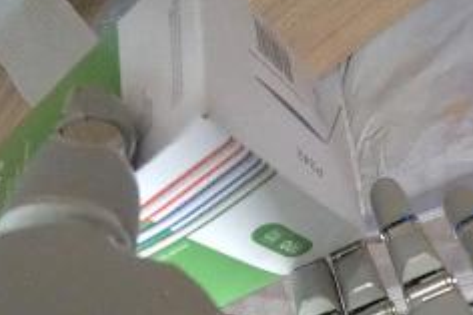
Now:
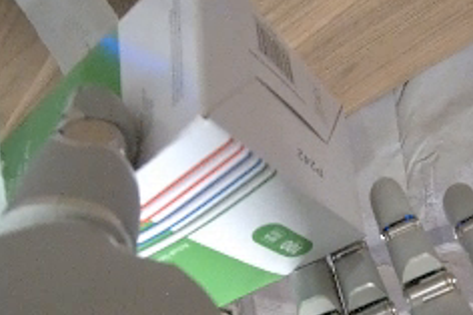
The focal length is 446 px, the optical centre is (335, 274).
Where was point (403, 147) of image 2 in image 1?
[352, 125]
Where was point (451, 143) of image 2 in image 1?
[398, 116]
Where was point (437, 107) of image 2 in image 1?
[382, 80]
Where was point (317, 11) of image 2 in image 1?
out of view
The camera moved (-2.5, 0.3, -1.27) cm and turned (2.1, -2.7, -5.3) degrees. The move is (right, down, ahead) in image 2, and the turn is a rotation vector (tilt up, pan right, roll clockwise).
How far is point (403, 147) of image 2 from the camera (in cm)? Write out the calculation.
Same point in image 1: (352, 125)
Lens distortion: small, but non-square pixels can throw off triangulation
Estimated depth ≈ 55.3 cm
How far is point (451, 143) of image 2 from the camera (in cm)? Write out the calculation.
Same point in image 1: (398, 116)
Lens distortion: small, but non-square pixels can throw off triangulation
Estimated depth ≈ 50.9 cm
